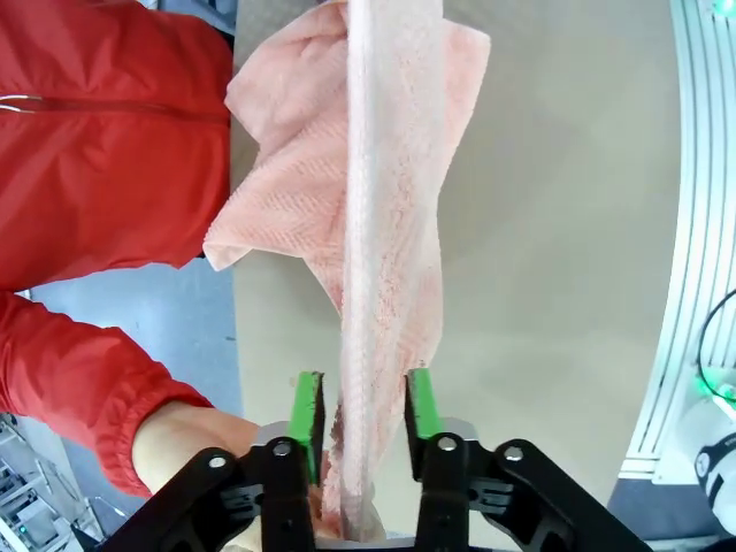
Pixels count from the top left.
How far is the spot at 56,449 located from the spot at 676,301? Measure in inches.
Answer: 159.6
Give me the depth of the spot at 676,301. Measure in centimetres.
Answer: 53.3
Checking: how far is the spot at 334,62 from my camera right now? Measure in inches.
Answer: 19.1
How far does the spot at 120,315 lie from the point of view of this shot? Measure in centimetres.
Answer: 199.4
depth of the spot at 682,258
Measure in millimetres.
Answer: 518
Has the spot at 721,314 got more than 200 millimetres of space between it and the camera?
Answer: Yes.
